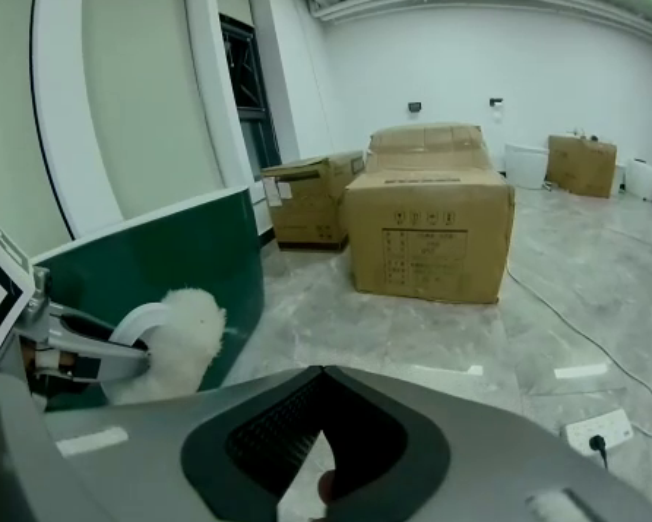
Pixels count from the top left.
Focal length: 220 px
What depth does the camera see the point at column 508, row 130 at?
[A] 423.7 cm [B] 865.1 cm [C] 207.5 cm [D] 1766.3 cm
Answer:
[C]
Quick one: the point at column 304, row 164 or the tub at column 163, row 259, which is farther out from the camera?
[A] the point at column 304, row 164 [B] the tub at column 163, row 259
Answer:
[A]
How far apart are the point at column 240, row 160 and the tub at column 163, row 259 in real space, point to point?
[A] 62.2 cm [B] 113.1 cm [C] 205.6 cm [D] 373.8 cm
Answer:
[B]
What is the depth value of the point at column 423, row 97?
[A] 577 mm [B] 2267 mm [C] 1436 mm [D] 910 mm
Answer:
[B]
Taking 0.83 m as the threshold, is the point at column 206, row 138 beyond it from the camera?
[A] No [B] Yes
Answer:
[B]
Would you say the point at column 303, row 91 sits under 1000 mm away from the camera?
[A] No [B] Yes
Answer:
[A]
